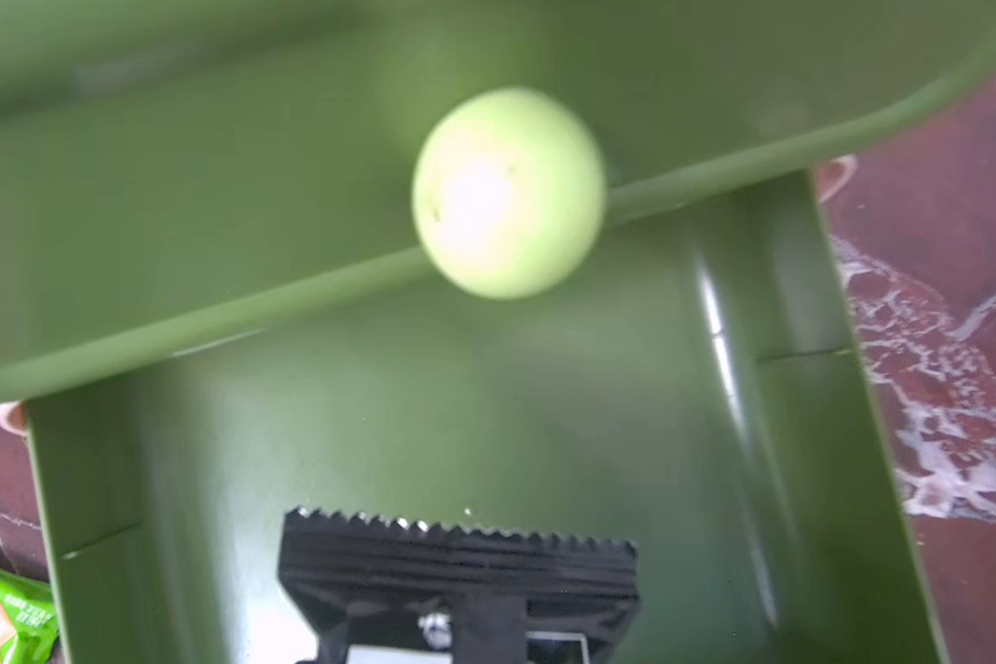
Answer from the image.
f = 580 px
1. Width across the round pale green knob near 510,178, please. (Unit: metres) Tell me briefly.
To grasp the round pale green knob near 510,178, the gripper must open about 0.02 metres.
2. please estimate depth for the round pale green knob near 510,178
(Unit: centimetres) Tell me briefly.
Measured from the camera, the round pale green knob near 510,178 is 6 centimetres away.
